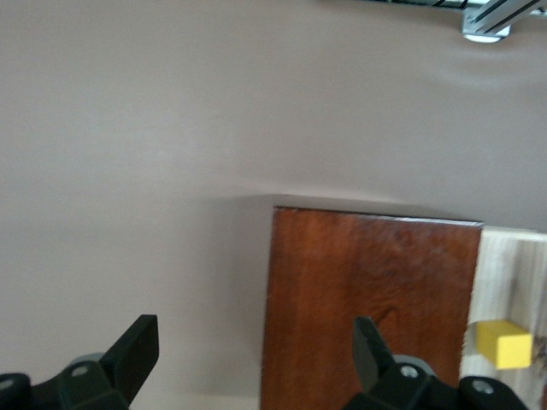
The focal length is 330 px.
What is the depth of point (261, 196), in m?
0.610
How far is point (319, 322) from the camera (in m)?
0.416
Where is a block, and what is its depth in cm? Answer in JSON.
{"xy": [502, 341], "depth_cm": 46.9}
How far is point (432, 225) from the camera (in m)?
0.402
